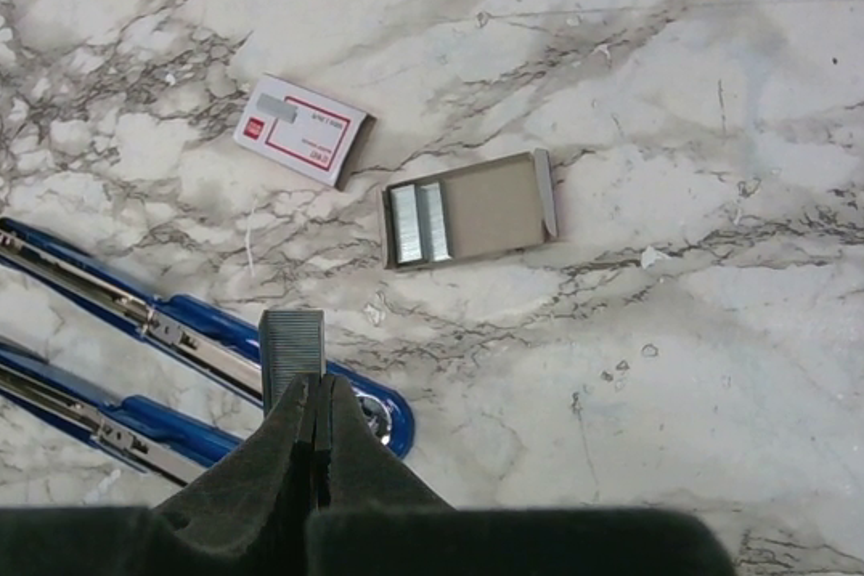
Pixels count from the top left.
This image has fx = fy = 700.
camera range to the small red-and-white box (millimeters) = 346
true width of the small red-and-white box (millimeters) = 39
